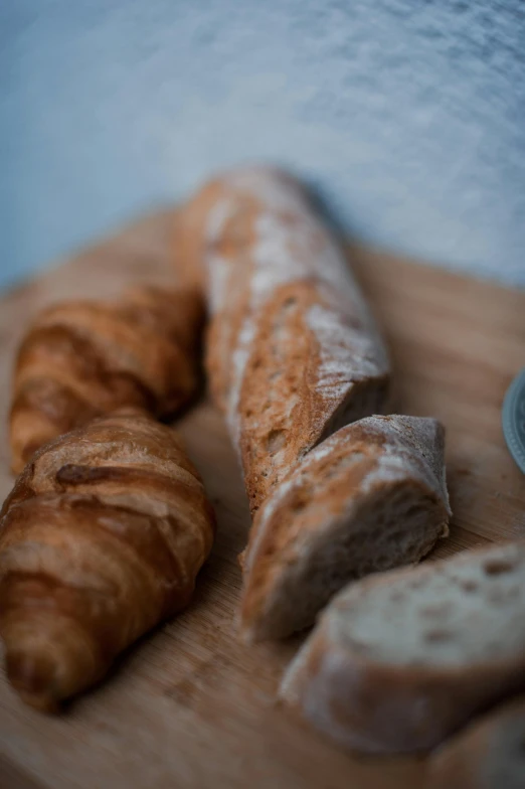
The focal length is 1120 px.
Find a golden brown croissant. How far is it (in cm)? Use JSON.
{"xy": [105, 363], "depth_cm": 48.6}
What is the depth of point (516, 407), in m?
0.463
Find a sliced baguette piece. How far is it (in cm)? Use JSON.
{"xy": [343, 520], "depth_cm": 35.7}
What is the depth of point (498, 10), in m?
0.443
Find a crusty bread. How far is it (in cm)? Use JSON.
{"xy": [280, 321], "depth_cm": 48.0}
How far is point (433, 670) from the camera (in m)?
0.319
